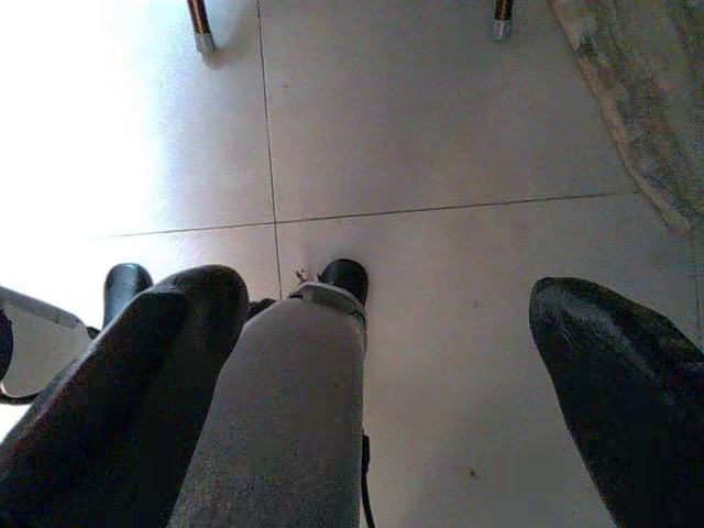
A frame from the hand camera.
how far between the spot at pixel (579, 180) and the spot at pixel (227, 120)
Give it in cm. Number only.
48

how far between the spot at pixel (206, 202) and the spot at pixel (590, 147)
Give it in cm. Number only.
52

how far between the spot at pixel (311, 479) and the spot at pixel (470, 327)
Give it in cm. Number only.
53

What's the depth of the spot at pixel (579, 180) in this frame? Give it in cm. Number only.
60

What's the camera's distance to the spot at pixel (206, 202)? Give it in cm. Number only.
61

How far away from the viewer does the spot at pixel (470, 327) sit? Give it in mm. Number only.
604

